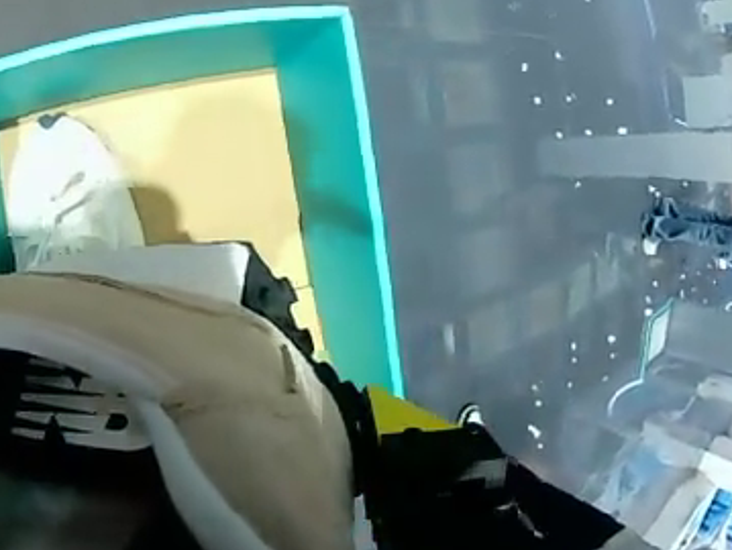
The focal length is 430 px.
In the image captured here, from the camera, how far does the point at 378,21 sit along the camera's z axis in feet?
1.32

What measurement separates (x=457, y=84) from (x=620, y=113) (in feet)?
1.23

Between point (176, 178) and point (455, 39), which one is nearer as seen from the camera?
point (176, 178)

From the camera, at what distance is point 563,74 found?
1.765 feet

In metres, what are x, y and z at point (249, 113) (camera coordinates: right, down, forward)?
(-0.104, -0.145, 0.359)

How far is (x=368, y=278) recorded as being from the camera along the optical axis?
31.2cm

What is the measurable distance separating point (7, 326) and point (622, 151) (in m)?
0.80

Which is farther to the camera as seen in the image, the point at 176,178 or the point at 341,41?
the point at 176,178

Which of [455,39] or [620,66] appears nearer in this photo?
[455,39]

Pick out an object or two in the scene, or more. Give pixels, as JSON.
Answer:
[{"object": "shoe", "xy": [70, 196]}]

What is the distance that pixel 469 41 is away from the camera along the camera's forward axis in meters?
0.46

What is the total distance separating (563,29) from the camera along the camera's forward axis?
1.726ft

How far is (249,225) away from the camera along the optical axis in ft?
1.25

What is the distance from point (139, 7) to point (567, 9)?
0.60 m

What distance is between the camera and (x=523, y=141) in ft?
1.72

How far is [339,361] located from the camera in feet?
1.34

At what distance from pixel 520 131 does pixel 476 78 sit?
0.321 ft

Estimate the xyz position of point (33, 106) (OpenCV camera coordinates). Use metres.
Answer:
(-0.272, -0.133, 0.258)
